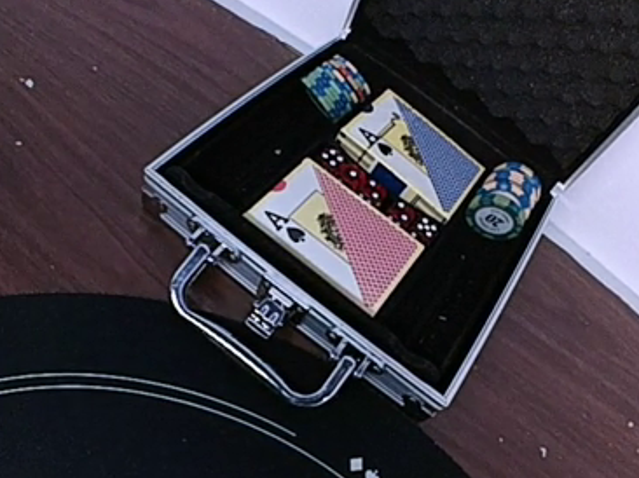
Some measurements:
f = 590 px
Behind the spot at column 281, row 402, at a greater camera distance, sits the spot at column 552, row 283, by 11.1 centimetres.
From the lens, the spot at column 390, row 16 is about 41.8 centimetres away.
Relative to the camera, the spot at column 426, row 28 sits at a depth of 40.4 centimetres.
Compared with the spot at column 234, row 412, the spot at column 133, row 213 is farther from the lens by 4.8 centimetres.
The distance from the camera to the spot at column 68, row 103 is 36.5 centimetres.
